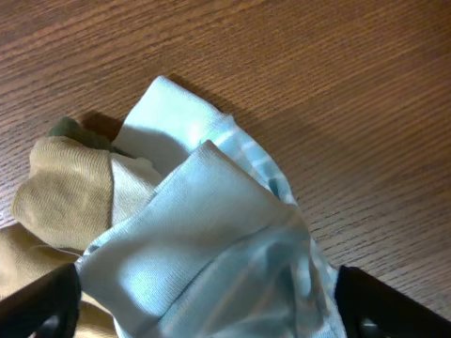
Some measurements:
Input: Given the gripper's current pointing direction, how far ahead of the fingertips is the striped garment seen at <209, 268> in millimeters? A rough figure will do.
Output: Around 6 mm.
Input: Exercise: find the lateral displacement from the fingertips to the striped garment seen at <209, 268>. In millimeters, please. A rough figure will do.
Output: Left: 2 mm.
